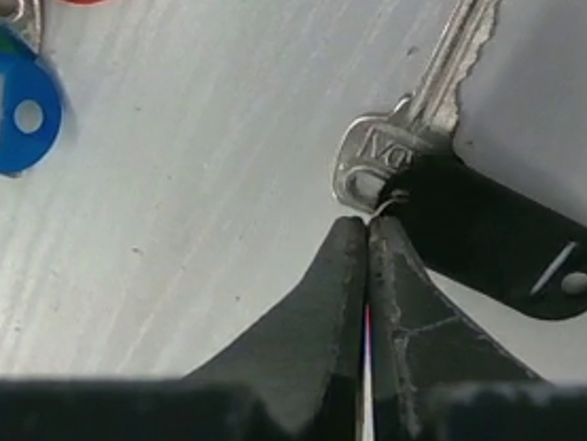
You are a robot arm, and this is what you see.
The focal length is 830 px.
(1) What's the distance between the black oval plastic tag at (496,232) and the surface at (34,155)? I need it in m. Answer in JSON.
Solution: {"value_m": 0.087}
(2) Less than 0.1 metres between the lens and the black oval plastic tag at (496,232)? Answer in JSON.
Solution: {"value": false}
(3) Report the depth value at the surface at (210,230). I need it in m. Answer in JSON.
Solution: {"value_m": 0.170}
